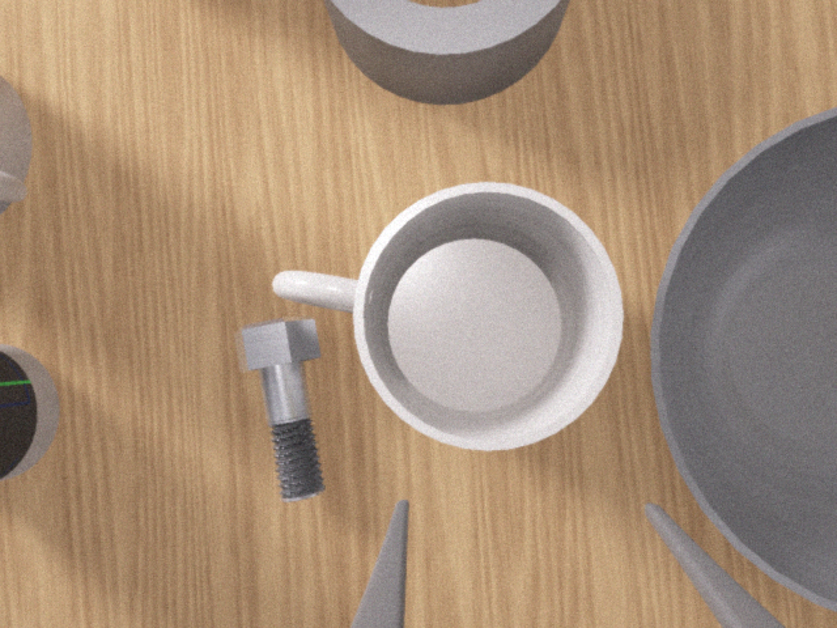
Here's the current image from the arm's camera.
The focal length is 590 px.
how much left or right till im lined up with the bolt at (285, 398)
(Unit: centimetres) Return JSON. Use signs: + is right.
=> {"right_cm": -8.3}
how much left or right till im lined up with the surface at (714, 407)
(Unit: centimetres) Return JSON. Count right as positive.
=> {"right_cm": 9.9}
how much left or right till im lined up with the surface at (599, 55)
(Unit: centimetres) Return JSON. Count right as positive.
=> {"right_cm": 5.5}
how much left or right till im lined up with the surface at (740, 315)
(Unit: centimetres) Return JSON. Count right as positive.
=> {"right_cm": 11.3}
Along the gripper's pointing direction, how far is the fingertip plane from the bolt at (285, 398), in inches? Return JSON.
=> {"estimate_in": 3.7}
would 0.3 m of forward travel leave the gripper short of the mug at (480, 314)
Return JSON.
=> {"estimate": false}
